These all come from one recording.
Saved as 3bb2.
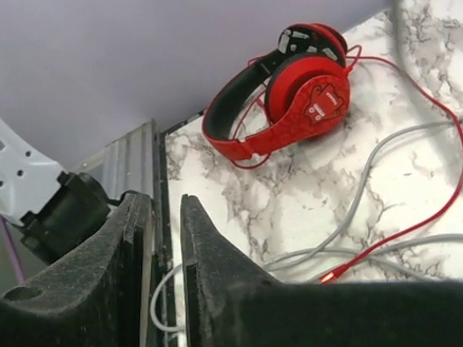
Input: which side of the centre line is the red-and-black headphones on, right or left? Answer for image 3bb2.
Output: Right.
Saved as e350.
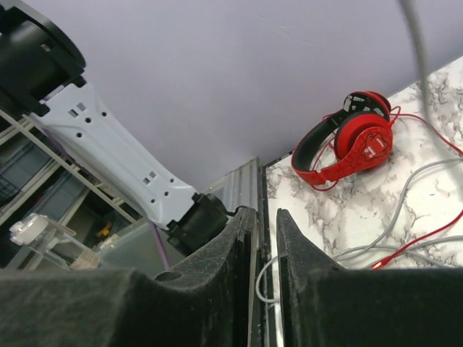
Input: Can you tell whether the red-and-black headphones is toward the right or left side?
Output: Right.
